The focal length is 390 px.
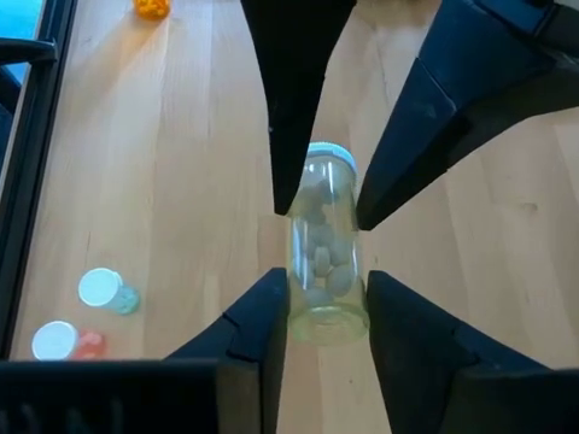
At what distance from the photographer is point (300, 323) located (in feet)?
0.333

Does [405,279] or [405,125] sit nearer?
[405,125]

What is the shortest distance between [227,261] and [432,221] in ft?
0.641

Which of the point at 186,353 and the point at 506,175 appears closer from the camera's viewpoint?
the point at 186,353

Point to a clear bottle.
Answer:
(326, 246)

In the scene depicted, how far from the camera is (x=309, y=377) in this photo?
1.041ft

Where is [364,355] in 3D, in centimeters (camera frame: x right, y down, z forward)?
(6.4, 11.6, 32.6)

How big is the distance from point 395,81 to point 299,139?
34.5 centimetres

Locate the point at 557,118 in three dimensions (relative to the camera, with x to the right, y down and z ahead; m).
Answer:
(0.296, -0.108, 0.423)

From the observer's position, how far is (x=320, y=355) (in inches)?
12.78

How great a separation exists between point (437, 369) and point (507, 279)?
13.39 inches

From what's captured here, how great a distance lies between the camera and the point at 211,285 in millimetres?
341

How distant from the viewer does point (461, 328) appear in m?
0.070

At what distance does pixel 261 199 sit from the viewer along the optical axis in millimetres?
370

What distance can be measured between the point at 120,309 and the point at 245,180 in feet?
0.517

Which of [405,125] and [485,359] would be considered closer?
[485,359]

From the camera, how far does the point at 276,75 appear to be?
0.114m

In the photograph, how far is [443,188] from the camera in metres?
0.383
